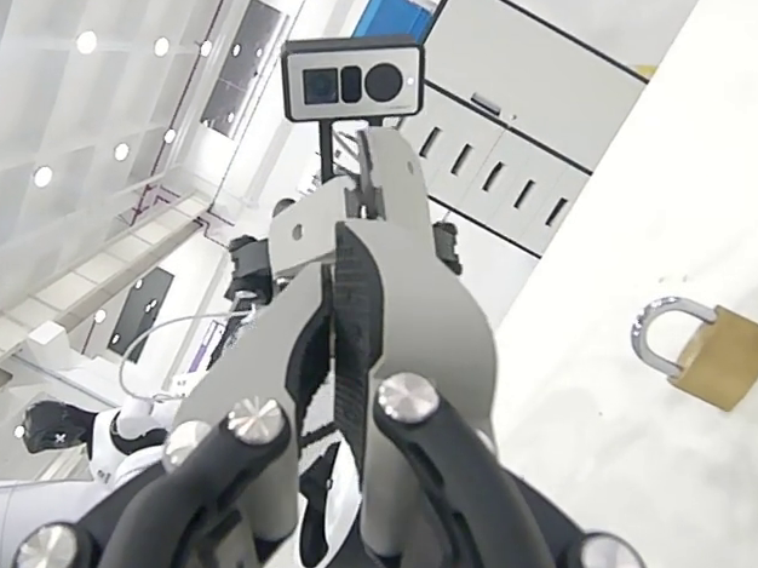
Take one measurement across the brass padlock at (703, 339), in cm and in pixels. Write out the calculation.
Real span ≈ 4.4 cm
Endpoints: (679, 388), (720, 306)
Apparent span = √((720 - 679)² + (388 - 306)²) = 92 px
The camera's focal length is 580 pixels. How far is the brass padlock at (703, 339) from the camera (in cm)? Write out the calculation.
Distance = focal length × real span / apparent span = 580 × 4.4 / 92 = 27.7 cm
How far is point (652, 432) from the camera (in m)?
0.31
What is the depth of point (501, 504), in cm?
7.2
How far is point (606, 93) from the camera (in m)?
2.16
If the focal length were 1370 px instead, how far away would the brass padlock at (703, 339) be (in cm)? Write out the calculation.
Distance = focal length × real span / apparent span = 1370 × 4.4 / 92 = 65.5 cm
